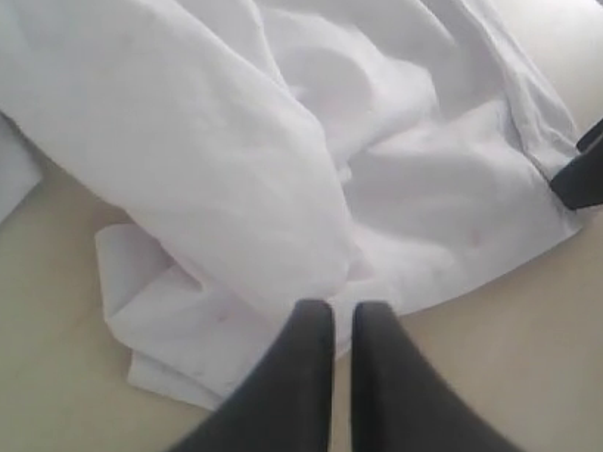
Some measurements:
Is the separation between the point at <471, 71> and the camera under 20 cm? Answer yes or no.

no

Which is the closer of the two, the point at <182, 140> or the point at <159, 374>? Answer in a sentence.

Looking at the point at <182, 140> and the point at <159, 374>, the camera sits closer to the point at <182, 140>.

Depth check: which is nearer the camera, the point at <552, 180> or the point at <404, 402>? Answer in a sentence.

Comparing how far the point at <552, 180> and the point at <404, 402> are from the camera, the nearer is the point at <404, 402>.

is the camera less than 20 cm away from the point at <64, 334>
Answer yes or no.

no

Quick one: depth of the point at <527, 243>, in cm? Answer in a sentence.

The scene depth at the point at <527, 243> is 40.4 cm.

